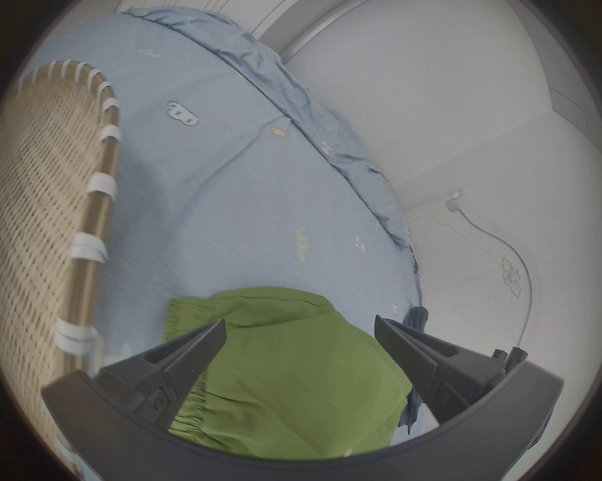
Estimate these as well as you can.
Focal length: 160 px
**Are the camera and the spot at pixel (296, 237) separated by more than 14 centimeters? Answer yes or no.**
Yes.

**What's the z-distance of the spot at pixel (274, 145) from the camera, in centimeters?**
Somewhere near 26.2 centimeters.

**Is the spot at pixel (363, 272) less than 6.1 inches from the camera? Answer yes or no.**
No.

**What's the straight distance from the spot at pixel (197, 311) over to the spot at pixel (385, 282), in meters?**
The distance is about 0.449 meters.

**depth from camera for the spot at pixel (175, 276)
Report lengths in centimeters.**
It's about 10.2 centimeters away.

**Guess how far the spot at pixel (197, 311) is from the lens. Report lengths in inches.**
That's 3.6 inches.

